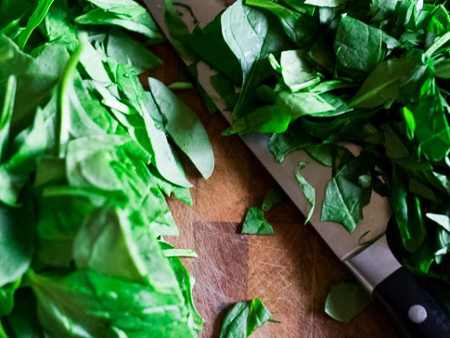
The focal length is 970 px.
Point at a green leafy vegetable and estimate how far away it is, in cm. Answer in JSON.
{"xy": [346, 301], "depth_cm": 49.4}
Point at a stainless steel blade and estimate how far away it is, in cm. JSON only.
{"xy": [285, 171], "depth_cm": 50.0}
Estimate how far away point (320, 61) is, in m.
0.489
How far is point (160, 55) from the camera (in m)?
0.531
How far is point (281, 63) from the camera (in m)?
0.485
